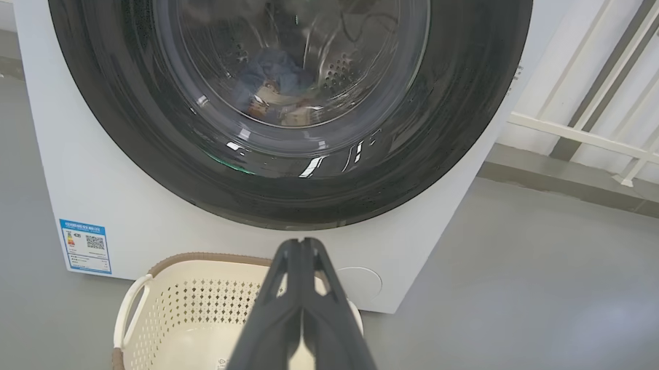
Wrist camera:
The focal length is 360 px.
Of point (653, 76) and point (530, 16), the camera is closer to point (530, 16).
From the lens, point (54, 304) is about 49.7 cm away.
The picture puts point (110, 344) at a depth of 47.8 cm.
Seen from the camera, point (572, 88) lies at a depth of 132.5 cm.
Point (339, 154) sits 43.1 cm from the camera.
